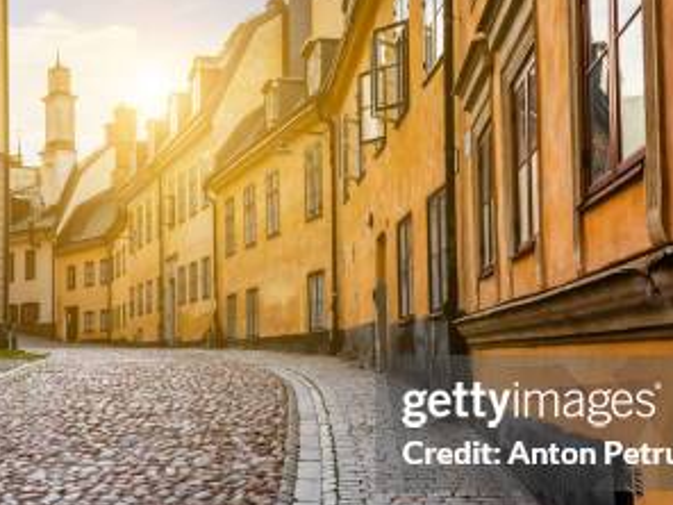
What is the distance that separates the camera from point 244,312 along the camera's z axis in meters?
31.0

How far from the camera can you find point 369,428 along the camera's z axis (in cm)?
1080

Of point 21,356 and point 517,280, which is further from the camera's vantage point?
point 21,356

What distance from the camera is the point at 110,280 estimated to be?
53545 millimetres

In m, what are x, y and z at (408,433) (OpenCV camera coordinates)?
(0.73, 1.86, 10.90)

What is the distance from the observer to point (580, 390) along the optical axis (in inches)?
244

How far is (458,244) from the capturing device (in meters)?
12.0

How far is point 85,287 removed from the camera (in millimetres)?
57397

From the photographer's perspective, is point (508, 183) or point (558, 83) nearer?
point (558, 83)

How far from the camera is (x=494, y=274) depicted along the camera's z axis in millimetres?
10227

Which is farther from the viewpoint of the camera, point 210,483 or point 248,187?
point 248,187

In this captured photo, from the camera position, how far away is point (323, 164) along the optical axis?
2442 centimetres

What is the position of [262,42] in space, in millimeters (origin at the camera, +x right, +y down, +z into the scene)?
(-2397, -6771, 33868)

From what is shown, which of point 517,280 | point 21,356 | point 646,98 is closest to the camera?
point 646,98

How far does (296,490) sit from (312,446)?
2.00 metres

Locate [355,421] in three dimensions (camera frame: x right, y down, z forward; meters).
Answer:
(0.20, 1.81, 11.23)

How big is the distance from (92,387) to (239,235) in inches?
654

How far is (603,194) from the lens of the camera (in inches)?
234

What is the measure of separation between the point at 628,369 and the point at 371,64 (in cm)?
1363

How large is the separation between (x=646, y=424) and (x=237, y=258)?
1076 inches

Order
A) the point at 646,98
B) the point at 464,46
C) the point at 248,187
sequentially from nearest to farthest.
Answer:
the point at 646,98 < the point at 464,46 < the point at 248,187

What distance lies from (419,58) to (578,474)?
390 inches

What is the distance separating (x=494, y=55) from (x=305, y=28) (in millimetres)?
23463
